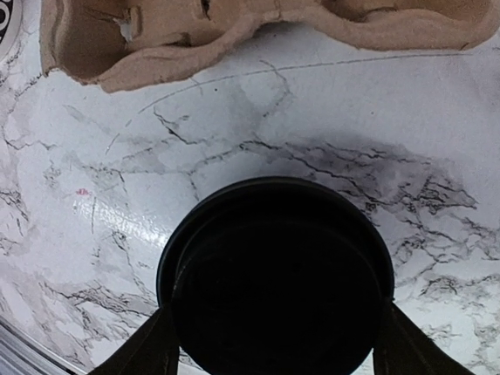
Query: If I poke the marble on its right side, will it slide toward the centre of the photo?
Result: Yes.
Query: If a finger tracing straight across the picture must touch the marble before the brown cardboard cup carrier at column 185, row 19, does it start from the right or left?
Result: Right.
